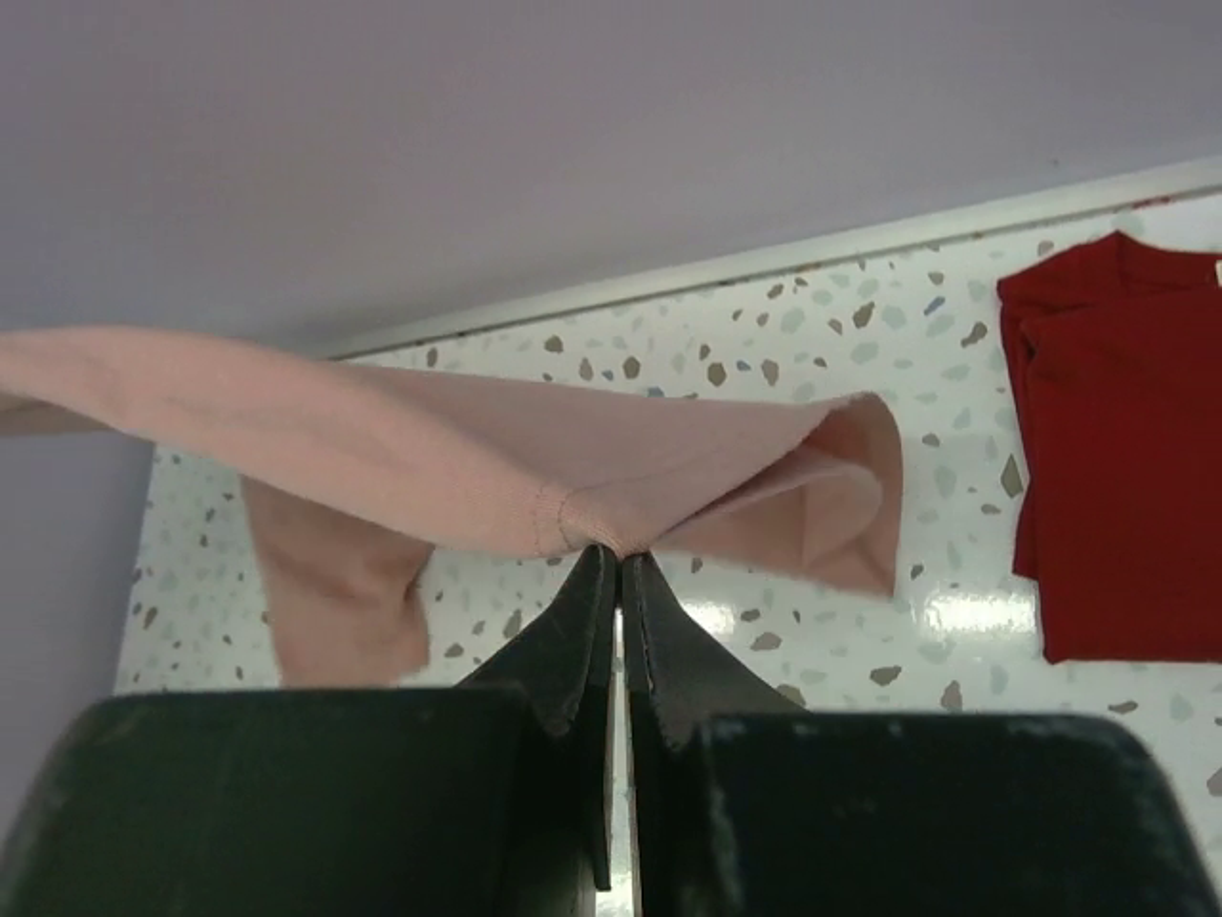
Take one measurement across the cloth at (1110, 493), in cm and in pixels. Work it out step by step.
Physical size ≈ 25.4 cm
Opposite edges: (1110, 235), (1110, 658)
Size in pixels = 658 - 235 = 423 px
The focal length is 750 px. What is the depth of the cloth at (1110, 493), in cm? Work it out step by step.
Depth = focal length · physical size / size in pixels = 750 · 25.4 / 423 = 45.0 cm
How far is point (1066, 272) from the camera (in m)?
0.461
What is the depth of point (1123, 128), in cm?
44.3
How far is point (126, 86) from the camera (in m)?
0.428
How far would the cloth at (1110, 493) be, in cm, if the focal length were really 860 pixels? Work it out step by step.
Depth = focal length · physical size / size in pixels = 860 · 25.4 / 423 = 51.6 cm
